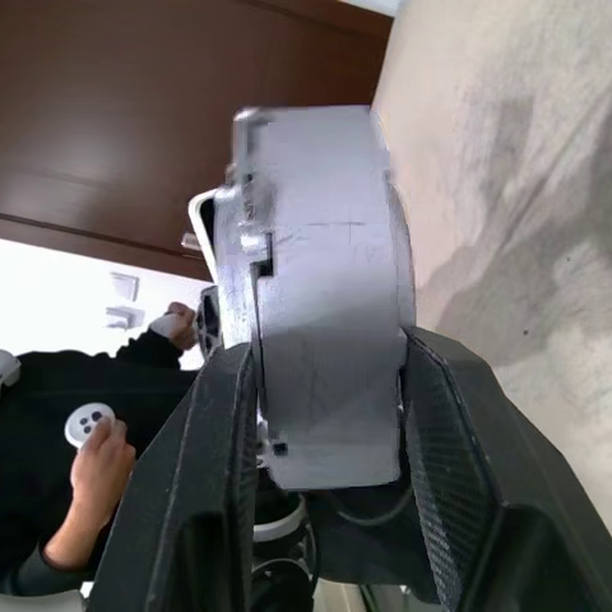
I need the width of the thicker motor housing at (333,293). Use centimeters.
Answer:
3.8
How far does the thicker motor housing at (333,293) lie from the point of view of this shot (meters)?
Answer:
0.092
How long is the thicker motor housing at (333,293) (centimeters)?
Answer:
8.2
